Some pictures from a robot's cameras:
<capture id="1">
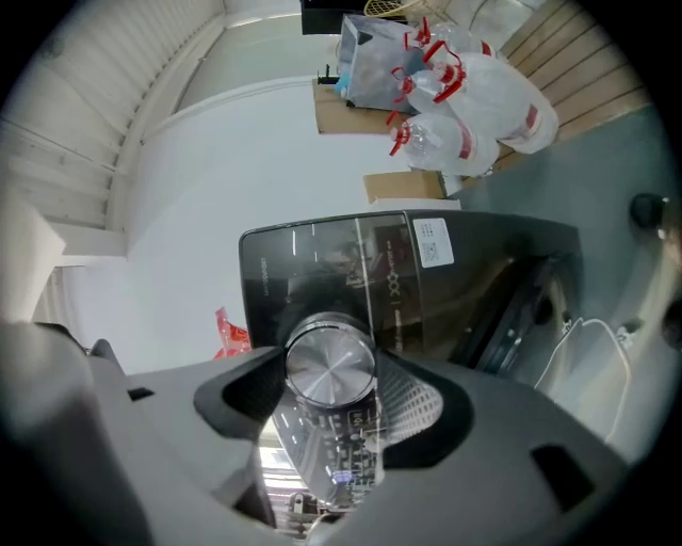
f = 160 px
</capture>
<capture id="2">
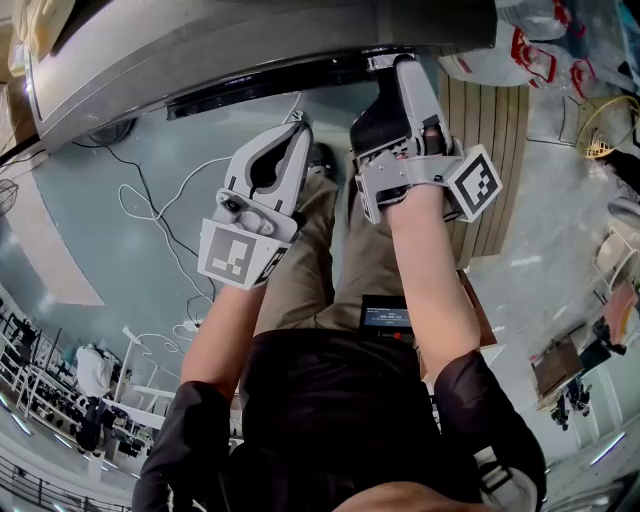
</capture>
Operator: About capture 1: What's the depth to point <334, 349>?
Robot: About 91 mm.
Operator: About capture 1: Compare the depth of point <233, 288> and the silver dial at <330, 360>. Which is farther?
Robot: Point <233, 288>.
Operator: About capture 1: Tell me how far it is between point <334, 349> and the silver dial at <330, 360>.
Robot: About 8 mm.
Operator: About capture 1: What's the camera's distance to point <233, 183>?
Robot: About 805 mm.
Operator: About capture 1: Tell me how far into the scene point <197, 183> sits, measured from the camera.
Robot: About 779 mm.
